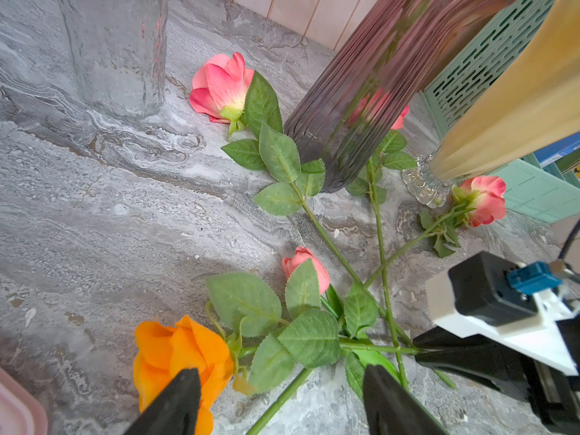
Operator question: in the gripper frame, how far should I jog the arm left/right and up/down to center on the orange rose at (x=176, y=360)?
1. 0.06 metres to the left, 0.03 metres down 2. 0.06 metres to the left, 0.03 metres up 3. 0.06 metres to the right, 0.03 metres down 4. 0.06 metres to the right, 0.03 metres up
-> 1.
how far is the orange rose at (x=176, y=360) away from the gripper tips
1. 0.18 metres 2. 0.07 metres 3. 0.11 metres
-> 2.
